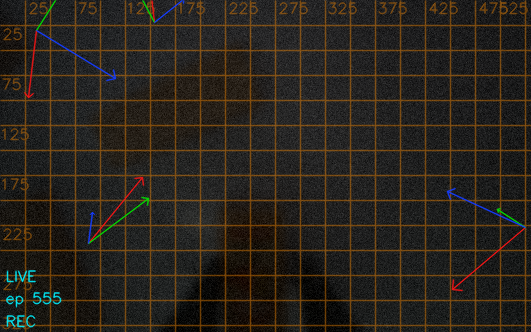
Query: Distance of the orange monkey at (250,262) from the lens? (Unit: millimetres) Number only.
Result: 82
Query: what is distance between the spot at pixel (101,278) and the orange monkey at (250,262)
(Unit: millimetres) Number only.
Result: 93
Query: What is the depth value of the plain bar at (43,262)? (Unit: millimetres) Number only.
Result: 94
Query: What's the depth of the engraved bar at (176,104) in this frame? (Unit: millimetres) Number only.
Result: 81
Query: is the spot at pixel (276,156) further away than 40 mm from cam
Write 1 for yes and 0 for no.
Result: 1
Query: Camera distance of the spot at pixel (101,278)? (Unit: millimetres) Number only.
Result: 109
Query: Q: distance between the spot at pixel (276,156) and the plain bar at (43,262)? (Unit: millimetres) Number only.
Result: 126
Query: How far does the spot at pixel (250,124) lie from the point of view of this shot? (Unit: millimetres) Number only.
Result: 93
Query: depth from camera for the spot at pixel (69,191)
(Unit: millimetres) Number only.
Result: 103
